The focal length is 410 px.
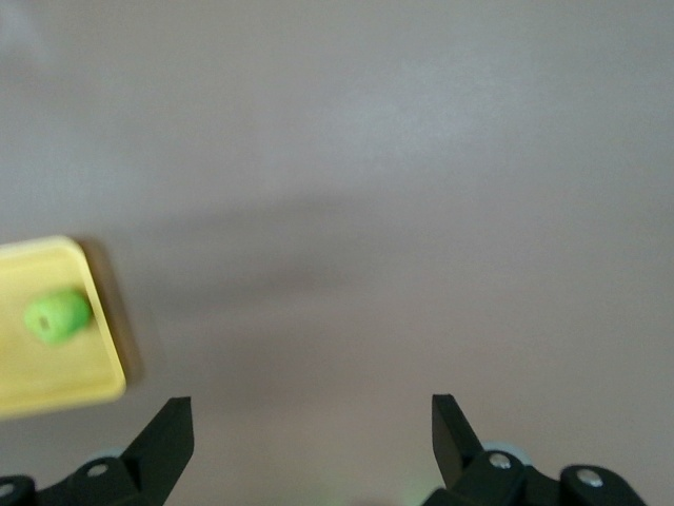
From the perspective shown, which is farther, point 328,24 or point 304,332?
point 304,332

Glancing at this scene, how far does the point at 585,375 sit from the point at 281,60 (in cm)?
67.5

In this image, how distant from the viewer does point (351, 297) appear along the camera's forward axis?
639mm

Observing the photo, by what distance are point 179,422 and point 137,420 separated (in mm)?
682

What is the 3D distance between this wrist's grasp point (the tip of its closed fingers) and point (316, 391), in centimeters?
54.4

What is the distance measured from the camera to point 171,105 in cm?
57.9

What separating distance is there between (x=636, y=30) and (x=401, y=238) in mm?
415

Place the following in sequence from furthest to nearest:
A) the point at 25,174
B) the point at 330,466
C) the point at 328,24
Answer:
1. the point at 330,466
2. the point at 25,174
3. the point at 328,24

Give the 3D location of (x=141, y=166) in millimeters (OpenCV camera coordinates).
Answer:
(-293, -131, 600)

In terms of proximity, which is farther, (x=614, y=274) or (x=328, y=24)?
(x=614, y=274)

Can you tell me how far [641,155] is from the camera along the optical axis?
22.68 inches

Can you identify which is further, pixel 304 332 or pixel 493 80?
pixel 304 332

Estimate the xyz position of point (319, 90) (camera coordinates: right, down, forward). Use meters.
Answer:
(-0.028, -0.230, 0.569)

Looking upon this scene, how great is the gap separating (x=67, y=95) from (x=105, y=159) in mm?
100

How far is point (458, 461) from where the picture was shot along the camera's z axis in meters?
0.12

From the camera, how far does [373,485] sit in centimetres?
72.2

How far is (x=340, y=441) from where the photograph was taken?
70.2cm

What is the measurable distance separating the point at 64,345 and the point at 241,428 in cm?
32.4

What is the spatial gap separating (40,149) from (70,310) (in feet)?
0.80

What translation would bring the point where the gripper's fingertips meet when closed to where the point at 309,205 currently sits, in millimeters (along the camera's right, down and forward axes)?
(-35, -133, 443)

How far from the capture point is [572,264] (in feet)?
2.02

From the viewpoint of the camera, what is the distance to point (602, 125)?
56.8 centimetres

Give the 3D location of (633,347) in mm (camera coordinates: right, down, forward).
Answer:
(469, 148, 644)

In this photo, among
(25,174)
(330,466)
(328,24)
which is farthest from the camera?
(330,466)

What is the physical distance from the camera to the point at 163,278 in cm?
64.1

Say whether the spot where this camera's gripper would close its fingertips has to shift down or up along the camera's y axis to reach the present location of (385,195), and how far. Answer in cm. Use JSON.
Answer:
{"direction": "up", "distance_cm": 14.7}

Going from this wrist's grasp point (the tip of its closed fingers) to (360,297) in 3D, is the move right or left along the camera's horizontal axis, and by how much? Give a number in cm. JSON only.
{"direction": "right", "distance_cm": 4.4}
